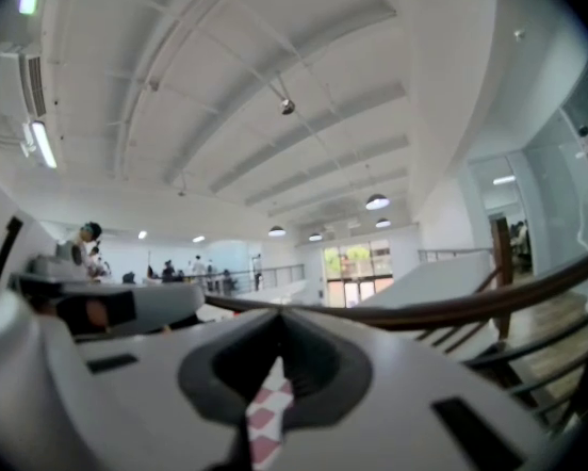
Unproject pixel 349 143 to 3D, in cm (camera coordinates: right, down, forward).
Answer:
(135.7, -216.6, 342.8)

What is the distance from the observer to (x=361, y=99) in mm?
2288

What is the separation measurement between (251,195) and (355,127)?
400.1 cm

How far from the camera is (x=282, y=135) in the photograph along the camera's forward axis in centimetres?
311.0

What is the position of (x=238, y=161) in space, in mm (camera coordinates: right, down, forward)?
(-1412, -1912, 3734)

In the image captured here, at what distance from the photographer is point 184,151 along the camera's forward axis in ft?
9.17

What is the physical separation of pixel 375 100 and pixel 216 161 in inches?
145.27

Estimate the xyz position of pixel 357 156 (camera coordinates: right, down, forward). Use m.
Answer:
(1.681, -2.053, 3.837)

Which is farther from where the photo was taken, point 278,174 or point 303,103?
point 278,174

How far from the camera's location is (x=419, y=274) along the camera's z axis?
1.47m

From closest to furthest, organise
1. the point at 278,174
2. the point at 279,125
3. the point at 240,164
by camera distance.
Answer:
the point at 279,125
the point at 240,164
the point at 278,174

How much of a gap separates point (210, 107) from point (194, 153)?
107.5cm

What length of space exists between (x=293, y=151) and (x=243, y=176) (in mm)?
1486

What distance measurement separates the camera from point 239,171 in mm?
4009

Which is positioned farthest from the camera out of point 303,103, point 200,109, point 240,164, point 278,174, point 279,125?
point 278,174

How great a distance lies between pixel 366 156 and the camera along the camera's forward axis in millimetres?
3711

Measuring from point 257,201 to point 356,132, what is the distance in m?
3.82

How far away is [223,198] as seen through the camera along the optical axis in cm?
500.6

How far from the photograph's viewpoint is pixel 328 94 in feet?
7.09

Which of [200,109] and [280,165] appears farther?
[280,165]

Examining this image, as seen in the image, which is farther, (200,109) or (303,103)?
(303,103)

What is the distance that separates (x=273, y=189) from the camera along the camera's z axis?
526.1cm

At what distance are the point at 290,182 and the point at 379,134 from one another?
2.84 m
